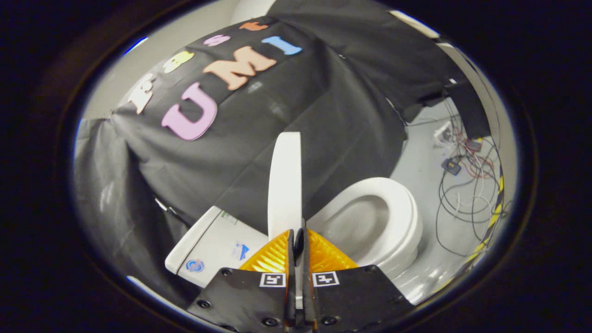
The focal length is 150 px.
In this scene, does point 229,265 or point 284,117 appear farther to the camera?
point 284,117

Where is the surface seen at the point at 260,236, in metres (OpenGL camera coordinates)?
(-0.153, -0.281, -0.519)

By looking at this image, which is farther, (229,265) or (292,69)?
(292,69)

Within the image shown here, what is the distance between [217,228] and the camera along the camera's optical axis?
379 millimetres

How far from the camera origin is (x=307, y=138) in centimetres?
71.8

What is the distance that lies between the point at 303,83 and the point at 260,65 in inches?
10.70

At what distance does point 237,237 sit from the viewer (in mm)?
414

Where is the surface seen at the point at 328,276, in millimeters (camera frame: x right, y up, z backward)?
(16, -66, -64)

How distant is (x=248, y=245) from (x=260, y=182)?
0.342 m

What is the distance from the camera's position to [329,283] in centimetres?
5.8

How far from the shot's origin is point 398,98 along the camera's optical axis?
0.774 metres

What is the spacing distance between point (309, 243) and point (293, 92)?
782 millimetres

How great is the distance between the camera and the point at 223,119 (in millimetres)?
614

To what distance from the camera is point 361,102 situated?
31.45 inches

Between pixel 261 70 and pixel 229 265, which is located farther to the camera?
pixel 261 70

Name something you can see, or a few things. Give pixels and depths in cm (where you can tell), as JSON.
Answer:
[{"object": "yellow-black striped strip", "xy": [496, 208]}, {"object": "white cistern", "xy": [210, 247], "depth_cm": 29.2}, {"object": "white toilet seat", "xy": [407, 217]}, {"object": "booth wall", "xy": [323, 106], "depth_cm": 73.2}, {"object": "white toilet lid", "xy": [284, 184]}, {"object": "pale floor", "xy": [425, 166], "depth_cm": 58.4}]

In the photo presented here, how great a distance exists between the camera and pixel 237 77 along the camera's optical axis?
0.569 metres

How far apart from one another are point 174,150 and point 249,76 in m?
0.572
